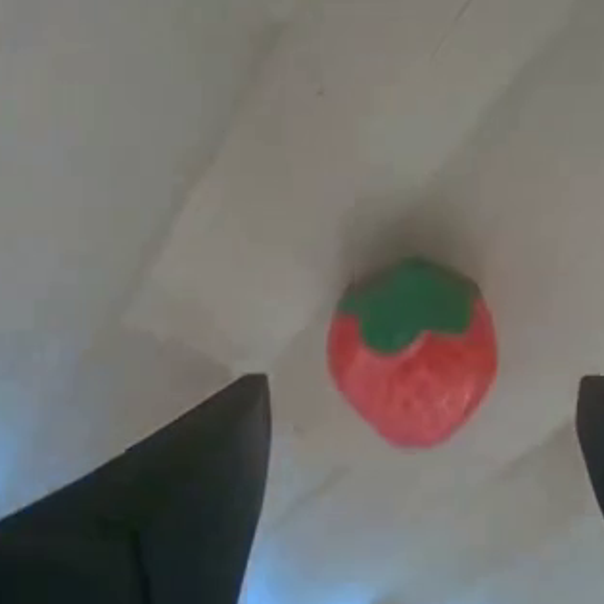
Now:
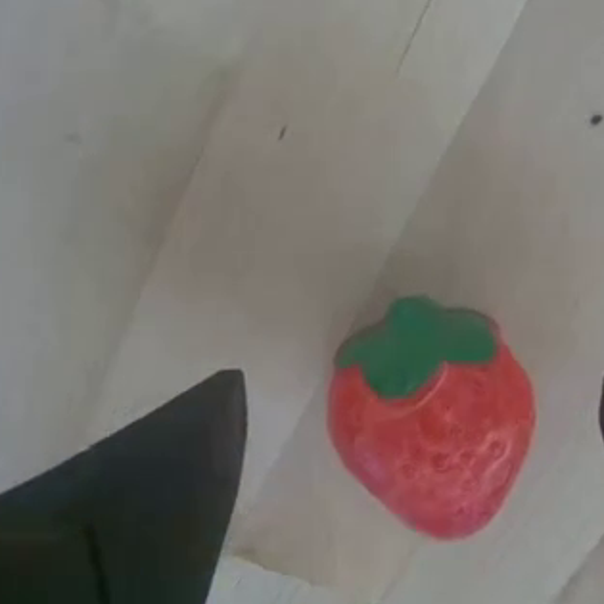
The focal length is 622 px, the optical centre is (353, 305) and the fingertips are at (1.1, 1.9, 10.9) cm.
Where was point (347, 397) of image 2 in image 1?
[343, 336]
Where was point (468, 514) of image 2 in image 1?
[428, 438]
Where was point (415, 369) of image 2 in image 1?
[400, 331]
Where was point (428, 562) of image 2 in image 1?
[393, 458]
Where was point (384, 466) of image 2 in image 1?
[366, 396]
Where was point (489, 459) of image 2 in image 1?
[450, 408]
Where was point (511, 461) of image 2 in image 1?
[468, 405]
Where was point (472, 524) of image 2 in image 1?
[431, 443]
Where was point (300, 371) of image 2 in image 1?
[307, 289]
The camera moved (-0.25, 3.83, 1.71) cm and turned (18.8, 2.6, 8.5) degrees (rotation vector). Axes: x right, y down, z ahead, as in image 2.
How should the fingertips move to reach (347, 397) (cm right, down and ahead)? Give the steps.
Same point in image 1: (343, 336)
Lens distortion: small
Without the rotation = (343, 336) rotated by (-18.8, -2.6, -8.5) degrees = (334, 555)
Disparity in y = 555 - 397 = 158 px
Pixels from centre = 555 - 305 = 250 px
Depth = (focal length * move down - pixels from centre * move ahead) / disparity = (622 * 3.83 - 250 * 1.71) / 158 = (2382.26 - 427.5) / 158 = 1954.76 / 158 = 12.4 cm
Right of the camera = (x - centre x) * depth / focal length = (347 - 353) * 12.4 / 622 = -0.1 cm
Down from the camera = (y - centre y) * depth / focal length = (397 - 305) * 12.4 / 622 = 1.8 cm
From the fingertips = (right, down, depth) - fingertips = (-0.1, 1.8, 12.4) - (1.1, 1.9, 10.9) = (-1.2, -0.1, 1.5) cm
Between the fingers? maybe
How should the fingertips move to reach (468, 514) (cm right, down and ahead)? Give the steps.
Same point in image 1: (428, 438)
Lens distortion: small
Without the rotation = (428, 438) rotated by (-18.8, -2.6, -8.5) degrees = (445, 661)
Disparity in y = 661 - 514 = 147 px
Pixels from centre = 661 - 305 = 356 px
Depth = (focal length * move down - pixels from centre * move ahead) / disparity = (622 * 3.83 - 356 * 1.71) / 147 = (2382.26 - 608.76) / 147 = 1773.5 / 147 = 12.1 cm
Right of the camera = (x - centre x) * depth / focal length = (468 - 353) * 12.1 / 622 = 2.2 cm
Down from the camera = (y - centre y) * depth / focal length = (514 - 305) * 12.1 / 622 = 4.1 cm
From the fingertips = (right, down, depth) - fingertips = (2.2, 4.1, 12.1) - (1.1, 1.9, 10.9) = (1.1, 2.2, 1.2) cm
Between the fingers? no
